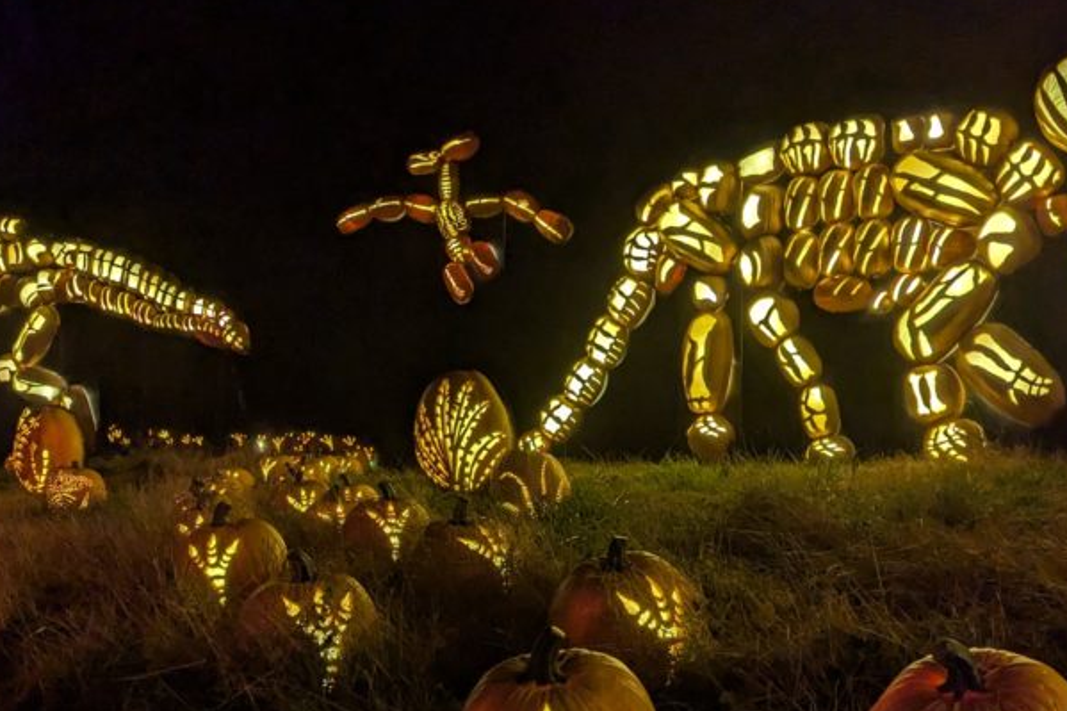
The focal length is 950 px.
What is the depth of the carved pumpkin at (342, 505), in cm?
397.5
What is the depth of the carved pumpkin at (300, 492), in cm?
433.2
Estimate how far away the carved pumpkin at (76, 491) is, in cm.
547.7
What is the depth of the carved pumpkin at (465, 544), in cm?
286.3
